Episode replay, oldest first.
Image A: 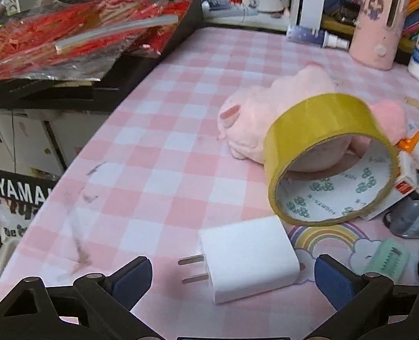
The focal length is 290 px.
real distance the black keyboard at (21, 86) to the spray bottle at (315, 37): 0.49 metres
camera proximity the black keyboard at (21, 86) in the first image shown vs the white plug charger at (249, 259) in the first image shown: The white plug charger
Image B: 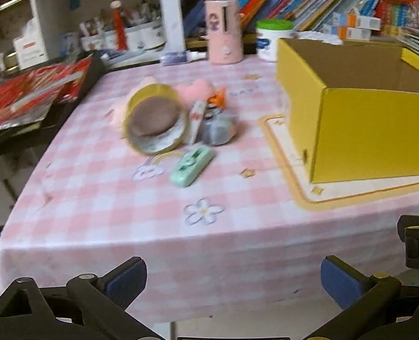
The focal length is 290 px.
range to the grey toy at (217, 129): 0.38 metres
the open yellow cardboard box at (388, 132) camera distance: 0.27 metres
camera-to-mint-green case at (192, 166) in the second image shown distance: 0.35 metres
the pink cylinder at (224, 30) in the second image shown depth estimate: 0.63 metres
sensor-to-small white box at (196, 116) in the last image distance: 0.38 metres
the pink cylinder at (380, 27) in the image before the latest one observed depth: 0.39 metres
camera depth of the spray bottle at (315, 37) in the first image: 0.47 metres
